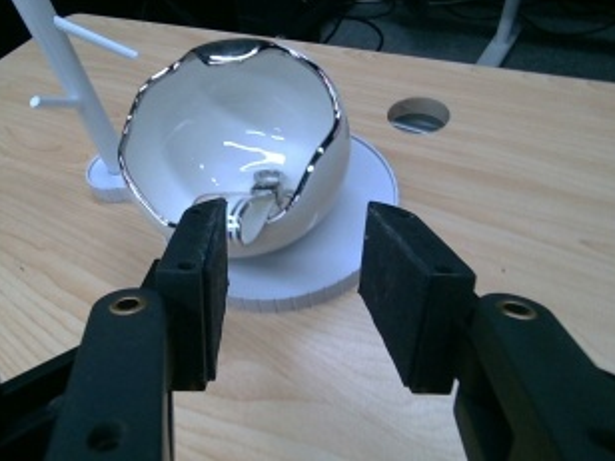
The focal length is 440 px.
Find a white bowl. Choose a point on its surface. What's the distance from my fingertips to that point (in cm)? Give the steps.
Where the fingertips would meet: pixel (295, 246), depth: about 11.2 cm
White bowl: pixel (236, 134), depth: about 30.5 cm
Ahead = object depth - fingertip depth = 30.5 - 11.2 = 19.3 cm
Right of the fingertips: about -2.6 cm
Down from the fingertips: about -6.7 cm
Distance = sqrt(ahead^2 + right^2 + down^2) = sqrt(19.3^2 + (-2.6)^2 + (-6.7)^2) = 20.6 cm
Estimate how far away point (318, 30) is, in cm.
168.9
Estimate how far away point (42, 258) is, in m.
0.33
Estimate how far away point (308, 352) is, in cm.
24.8
